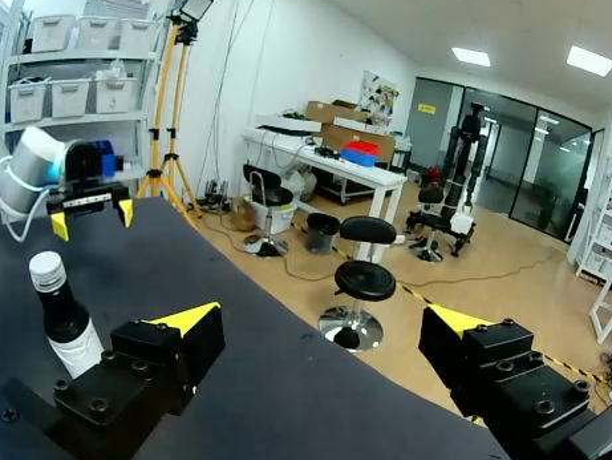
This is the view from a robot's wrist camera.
> From this vantage point, how far off is the spot at (x=226, y=1)?
(1) 3.33 meters
(2) 6.17 meters
(3) 1.80 meters
(4) 11.43 meters
3
> Say whether the spot at (x=437, y=418) sits closer to the lens than the spot at (x=558, y=283) does.
(1) No
(2) Yes
2
> Camera-to-spot at (x=533, y=55) range?
(1) 8.14 meters
(2) 0.98 meters
(3) 4.02 meters
(4) 1.98 meters
4
> From where this photo was taken, how far away is the spot at (x=173, y=402)?
(1) 0.05 meters
(2) 0.03 meters
(3) 0.07 meters
3
